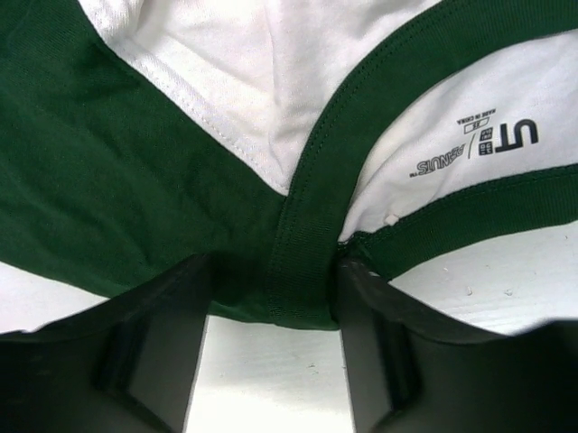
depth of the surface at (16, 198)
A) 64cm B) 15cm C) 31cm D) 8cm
B
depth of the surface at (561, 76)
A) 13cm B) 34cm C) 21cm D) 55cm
A
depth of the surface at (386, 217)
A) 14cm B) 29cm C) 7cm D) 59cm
A
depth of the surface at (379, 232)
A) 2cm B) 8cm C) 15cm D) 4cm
C
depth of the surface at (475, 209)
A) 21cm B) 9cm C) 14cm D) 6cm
C
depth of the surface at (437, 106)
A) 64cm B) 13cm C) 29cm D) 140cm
B
